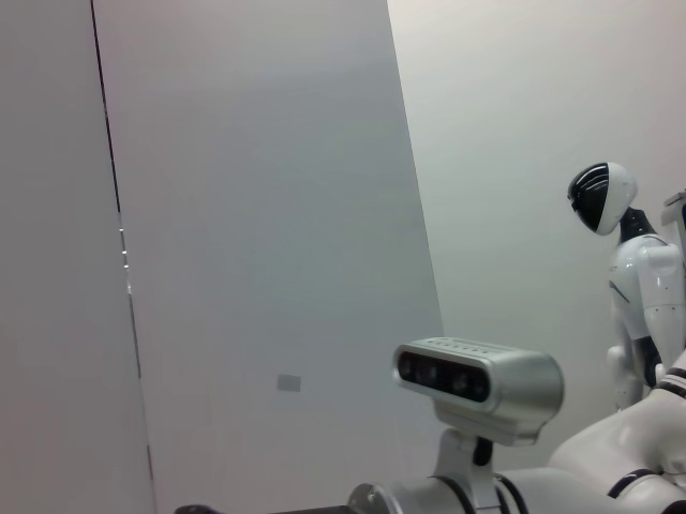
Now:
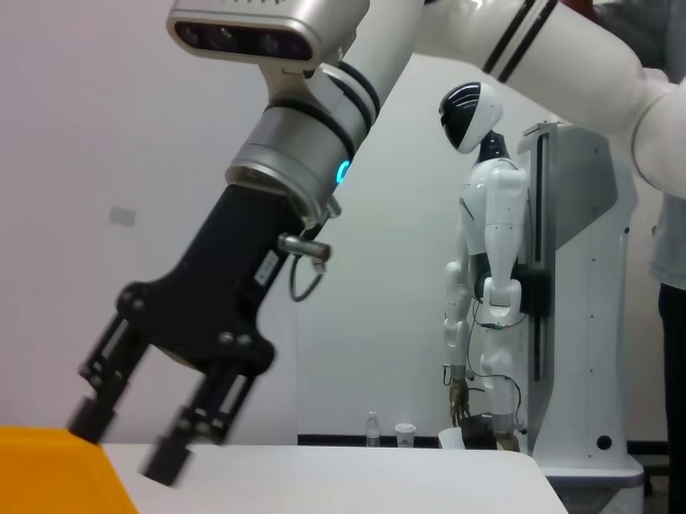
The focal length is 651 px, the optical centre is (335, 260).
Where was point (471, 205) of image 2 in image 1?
[622, 287]
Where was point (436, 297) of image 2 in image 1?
[602, 383]
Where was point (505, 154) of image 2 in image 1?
[650, 230]
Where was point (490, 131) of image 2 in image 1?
[628, 208]
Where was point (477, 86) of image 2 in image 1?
[604, 166]
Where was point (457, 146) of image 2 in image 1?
[594, 229]
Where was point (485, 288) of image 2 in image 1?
[656, 375]
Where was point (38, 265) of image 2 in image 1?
[221, 436]
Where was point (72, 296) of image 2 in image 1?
[253, 461]
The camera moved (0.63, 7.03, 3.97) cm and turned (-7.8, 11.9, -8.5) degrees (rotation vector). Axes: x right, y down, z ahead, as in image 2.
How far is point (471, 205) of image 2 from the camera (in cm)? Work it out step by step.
Same point in image 1: (622, 287)
Lens distortion: small
Without the rotation = (622, 287) rotated by (7.8, -11.9, 8.5) degrees = (472, 229)
Shift in y = 229 - 205 = 24 px
Pixels from centre = 229 - 260 = -31 px
Depth = (focal length * move down - pixels from centre * move ahead) / shift = (651 * 7.03 - (-31) * 3.97) / 24 = (4576.53 - (-123.07)) / 24 = 4699.6 / 24 = 195.8 cm
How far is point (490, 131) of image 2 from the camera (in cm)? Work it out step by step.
Same point in image 1: (628, 208)
Lens distortion: small
Without the rotation = (628, 208) rotated by (7.8, -11.9, 8.5) degrees = (491, 156)
Shift in y = 156 - 131 = 25 px
Pixels from centre = 156 - 260 = -104 px
Depth = (focal length * move down - pixels from centre * move ahead) / shift = (651 * 7.03 - (-104) * 3.97) / 25 = (4576.53 - (-412.88)) / 25 = 4989.41 / 25 = 199.6 cm
